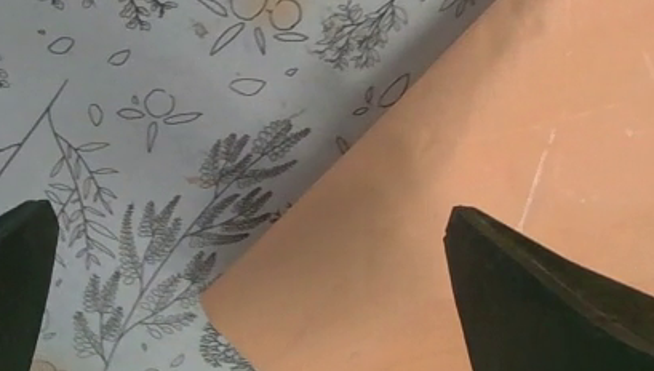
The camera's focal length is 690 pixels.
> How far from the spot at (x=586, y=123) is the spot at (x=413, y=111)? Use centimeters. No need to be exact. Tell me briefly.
The Euclidean distance from the spot at (x=413, y=111) to the spot at (x=586, y=123) measures 4 cm.
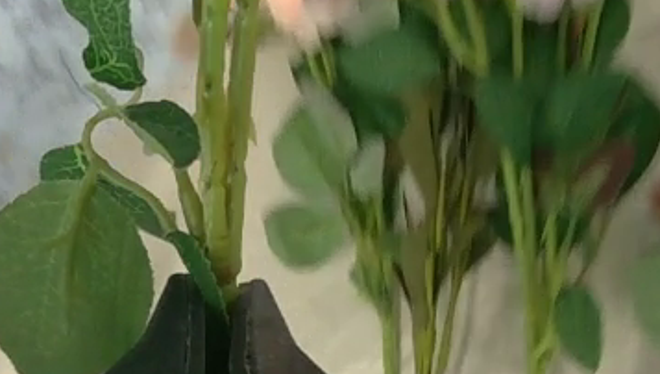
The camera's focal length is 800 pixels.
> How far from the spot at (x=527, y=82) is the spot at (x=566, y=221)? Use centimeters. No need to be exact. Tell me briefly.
The Euclidean distance from the spot at (x=566, y=221) to the spot at (x=527, y=82) measures 5 cm.
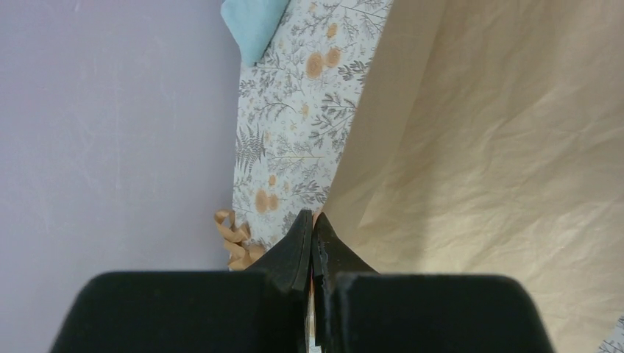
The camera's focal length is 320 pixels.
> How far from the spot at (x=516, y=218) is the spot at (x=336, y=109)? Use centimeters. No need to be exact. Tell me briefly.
The Euclidean distance from the spot at (x=336, y=109) to the spot at (x=516, y=218) measures 26 cm.
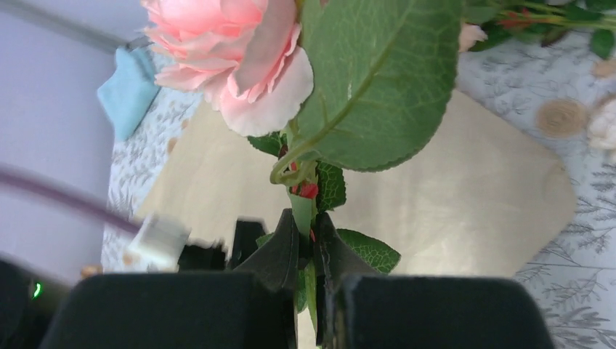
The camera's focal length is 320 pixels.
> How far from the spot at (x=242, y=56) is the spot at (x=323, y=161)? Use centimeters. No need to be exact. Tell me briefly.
The Euclidean distance from the spot at (x=323, y=161) to the spot at (x=242, y=56) measures 4 cm.
